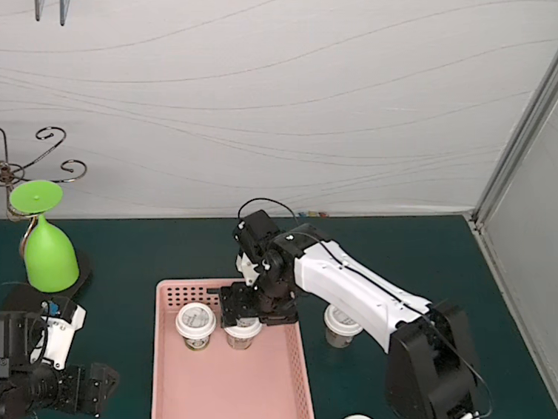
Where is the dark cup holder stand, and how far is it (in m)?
(4, 173), 0.851 m
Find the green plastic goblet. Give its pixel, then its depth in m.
(50, 261), 0.854 m
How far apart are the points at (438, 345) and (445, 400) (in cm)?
6.8
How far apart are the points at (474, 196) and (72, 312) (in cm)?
97.9
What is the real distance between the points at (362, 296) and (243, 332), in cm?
34.8
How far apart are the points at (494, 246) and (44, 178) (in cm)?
101.6
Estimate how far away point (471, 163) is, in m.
1.178
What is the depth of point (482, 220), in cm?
126.7
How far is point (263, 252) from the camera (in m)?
0.756
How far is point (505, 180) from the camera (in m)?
1.174
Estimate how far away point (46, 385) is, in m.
0.679
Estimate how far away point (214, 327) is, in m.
0.968
